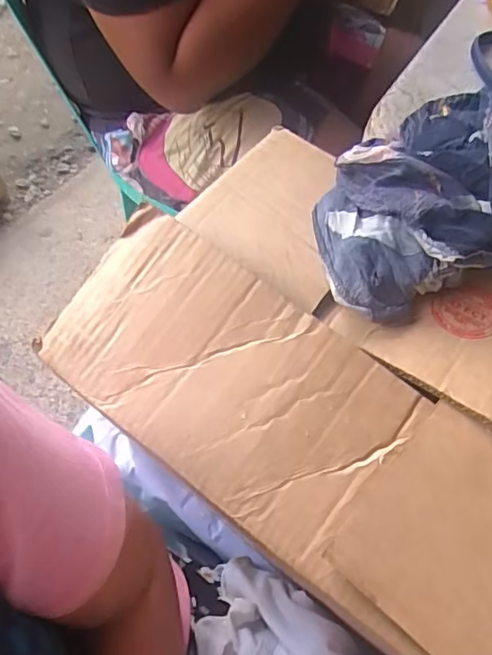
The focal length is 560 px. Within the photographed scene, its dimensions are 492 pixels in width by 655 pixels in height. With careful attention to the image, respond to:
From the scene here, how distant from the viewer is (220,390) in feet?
1.162

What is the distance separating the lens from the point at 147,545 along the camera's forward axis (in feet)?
0.988

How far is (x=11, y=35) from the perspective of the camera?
6.828 ft

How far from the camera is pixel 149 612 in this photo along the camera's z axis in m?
0.297

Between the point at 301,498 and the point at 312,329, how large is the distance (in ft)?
0.345

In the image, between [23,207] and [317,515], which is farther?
[23,207]

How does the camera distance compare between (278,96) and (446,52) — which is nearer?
(446,52)

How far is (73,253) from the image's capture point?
136.6cm

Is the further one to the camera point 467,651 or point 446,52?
point 446,52

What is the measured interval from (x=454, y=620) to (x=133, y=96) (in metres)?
0.644

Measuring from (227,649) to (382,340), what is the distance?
22.5 centimetres

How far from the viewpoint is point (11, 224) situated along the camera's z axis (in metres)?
1.457

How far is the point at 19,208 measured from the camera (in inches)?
58.64

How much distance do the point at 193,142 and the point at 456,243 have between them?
0.444m

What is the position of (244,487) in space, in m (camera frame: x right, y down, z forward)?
(-0.001, 0.095, 0.330)

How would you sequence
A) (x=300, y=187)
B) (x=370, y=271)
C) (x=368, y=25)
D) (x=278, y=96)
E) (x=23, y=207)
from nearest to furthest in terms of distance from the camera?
(x=370, y=271) → (x=300, y=187) → (x=278, y=96) → (x=368, y=25) → (x=23, y=207)

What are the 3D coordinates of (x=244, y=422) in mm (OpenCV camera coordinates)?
(-1, 59, 343)

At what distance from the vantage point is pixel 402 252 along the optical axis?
0.352 meters

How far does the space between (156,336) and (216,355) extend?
0.041m

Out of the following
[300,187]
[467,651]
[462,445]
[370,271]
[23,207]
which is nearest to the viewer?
[467,651]

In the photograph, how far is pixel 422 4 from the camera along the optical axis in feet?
2.695

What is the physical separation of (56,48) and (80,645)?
0.716 m

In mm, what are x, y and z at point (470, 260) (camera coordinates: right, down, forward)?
(140, -42, 340)
